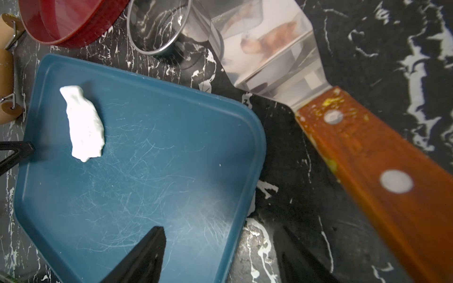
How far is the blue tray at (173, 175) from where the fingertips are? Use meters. Approx. 0.080 m
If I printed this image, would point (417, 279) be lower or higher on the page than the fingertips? Lower
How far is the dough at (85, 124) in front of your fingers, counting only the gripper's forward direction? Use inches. Approx. 5.0 in
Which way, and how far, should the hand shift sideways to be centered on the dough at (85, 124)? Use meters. Left: 0.173 m
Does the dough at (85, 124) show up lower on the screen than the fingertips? No
